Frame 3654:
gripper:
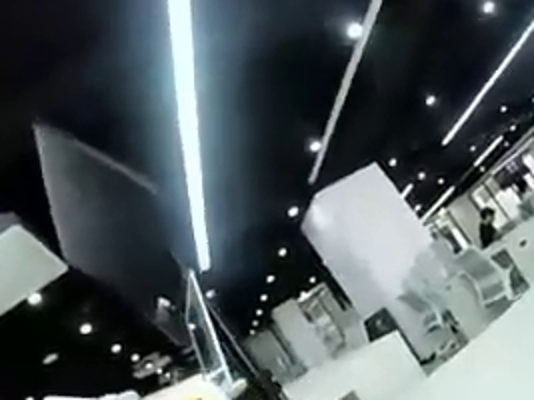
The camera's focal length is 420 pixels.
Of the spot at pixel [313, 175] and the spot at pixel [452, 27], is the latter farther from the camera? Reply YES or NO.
NO.

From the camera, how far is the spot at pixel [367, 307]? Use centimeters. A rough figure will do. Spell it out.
Four hundred sixty-eight centimetres.

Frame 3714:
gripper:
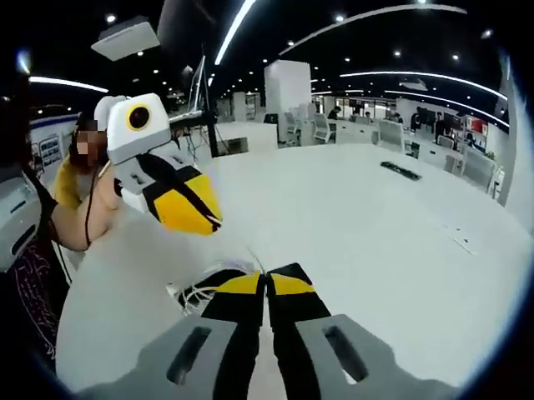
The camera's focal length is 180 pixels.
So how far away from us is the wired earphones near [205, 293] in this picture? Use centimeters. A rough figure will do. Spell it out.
Thirteen centimetres.

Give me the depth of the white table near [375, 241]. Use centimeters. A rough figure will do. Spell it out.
Twenty centimetres.

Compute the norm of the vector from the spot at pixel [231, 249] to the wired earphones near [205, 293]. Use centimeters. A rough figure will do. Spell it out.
Eight centimetres.

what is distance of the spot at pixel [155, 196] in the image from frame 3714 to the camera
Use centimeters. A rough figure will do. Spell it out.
Twelve centimetres.

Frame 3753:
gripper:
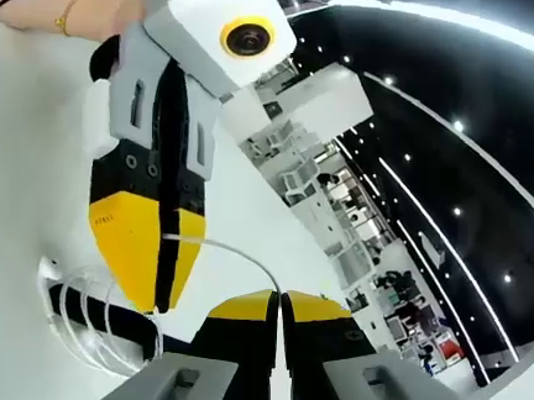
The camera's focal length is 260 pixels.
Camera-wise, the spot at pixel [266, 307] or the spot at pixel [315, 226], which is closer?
The spot at pixel [266, 307].

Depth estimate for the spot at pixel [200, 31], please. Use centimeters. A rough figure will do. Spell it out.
Ten centimetres.

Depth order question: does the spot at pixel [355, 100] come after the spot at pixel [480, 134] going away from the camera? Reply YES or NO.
YES.

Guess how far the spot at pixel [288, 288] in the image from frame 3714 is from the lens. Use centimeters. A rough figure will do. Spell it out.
Nine centimetres.

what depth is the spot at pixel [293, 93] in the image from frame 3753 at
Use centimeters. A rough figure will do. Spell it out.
Four hundred sixty-two centimetres.

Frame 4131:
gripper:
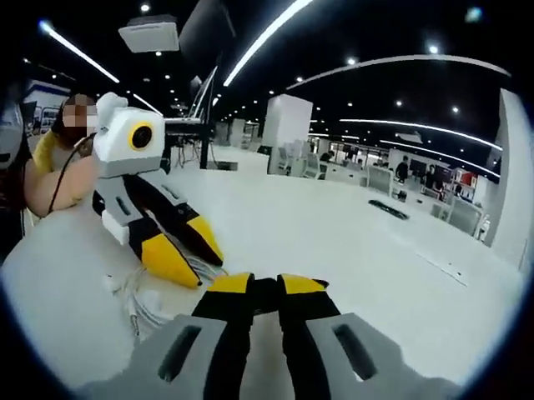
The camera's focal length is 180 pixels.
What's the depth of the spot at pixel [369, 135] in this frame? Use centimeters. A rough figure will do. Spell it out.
Four hundred fifty centimetres.

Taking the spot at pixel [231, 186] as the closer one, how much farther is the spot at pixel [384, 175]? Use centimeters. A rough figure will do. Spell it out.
One hundred forty-five centimetres.

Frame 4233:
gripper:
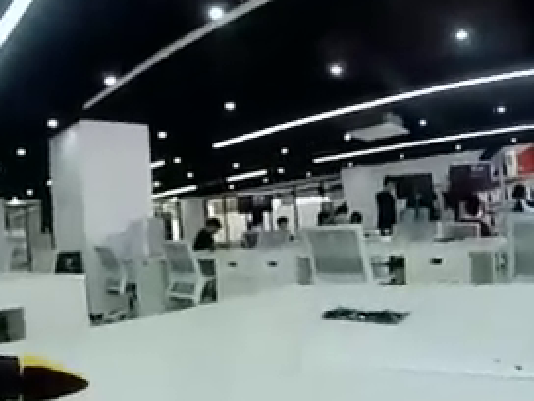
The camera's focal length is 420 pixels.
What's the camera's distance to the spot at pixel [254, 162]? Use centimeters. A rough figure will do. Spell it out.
Five hundred sixty-four centimetres.

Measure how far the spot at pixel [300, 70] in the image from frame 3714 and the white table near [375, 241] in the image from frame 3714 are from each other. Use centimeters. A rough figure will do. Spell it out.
Four hundred ninety-seven centimetres.

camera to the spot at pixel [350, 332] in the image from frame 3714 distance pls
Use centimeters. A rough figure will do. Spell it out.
Four centimetres.

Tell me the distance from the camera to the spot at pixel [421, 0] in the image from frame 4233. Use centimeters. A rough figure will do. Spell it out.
Three hundred fifteen centimetres.

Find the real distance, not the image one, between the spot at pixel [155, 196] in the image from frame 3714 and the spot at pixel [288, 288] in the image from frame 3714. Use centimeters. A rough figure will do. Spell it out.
Twelve centimetres.

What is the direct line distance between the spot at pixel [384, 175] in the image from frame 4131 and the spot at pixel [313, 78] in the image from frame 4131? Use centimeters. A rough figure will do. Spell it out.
Two hundred seventy-one centimetres.

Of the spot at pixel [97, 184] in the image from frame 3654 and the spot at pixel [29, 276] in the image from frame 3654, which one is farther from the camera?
The spot at pixel [29, 276] in the image from frame 3654.

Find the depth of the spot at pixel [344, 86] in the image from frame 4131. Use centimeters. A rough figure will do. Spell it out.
Three hundred fifteen centimetres.

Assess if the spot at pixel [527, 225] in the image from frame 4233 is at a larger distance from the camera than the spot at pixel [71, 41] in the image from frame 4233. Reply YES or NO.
NO.

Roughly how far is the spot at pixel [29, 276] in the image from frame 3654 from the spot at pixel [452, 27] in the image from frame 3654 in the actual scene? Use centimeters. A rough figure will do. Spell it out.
Four hundred forty centimetres.

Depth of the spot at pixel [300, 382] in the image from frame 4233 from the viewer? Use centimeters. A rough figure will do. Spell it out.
Forty centimetres.

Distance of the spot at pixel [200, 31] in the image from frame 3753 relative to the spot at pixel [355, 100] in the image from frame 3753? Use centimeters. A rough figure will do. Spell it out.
Four hundred ninety-five centimetres.

